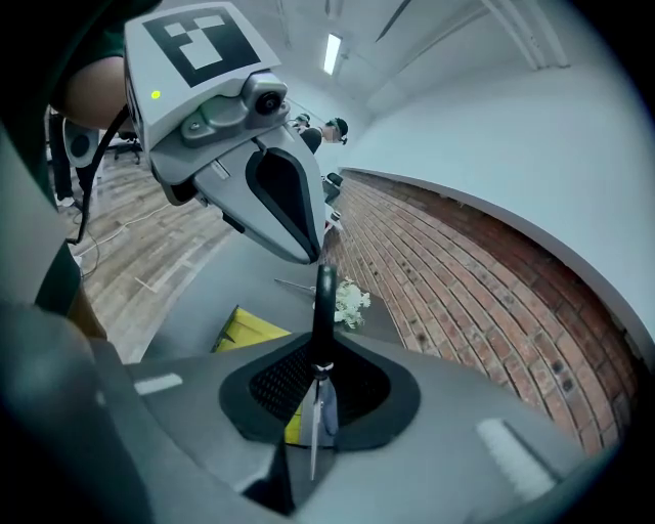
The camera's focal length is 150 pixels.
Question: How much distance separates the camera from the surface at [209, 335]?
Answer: The surface at [209, 335] sits about 9.4 in away.

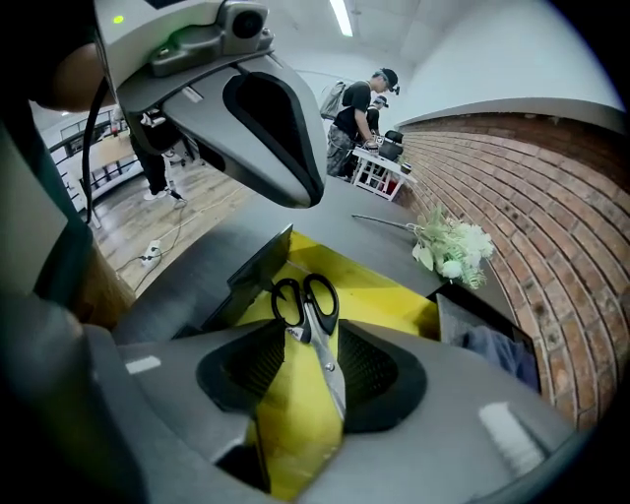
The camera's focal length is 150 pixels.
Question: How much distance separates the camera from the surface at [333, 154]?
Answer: The surface at [333, 154] sits about 54.4 in away.

